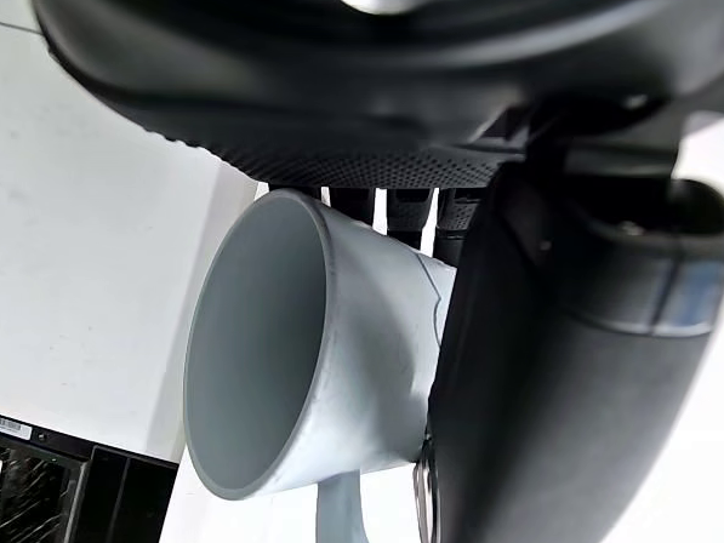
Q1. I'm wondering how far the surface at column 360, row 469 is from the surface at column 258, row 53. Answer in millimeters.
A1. 86

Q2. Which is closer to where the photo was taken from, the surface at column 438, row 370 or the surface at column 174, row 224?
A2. surface at column 438, row 370

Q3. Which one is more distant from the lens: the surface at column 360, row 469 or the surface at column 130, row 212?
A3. surface at column 130, row 212

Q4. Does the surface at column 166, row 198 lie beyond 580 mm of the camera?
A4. no

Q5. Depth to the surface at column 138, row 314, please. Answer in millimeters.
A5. 382

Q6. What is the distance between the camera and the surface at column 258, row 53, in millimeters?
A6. 43

